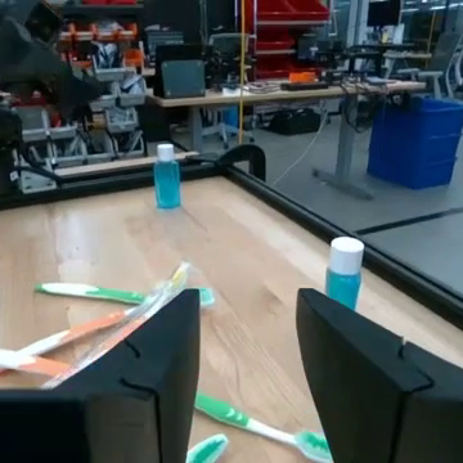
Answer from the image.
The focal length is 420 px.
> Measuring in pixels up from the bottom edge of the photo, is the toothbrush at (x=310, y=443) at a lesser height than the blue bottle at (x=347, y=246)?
Yes
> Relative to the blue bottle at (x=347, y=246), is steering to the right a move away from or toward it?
Toward
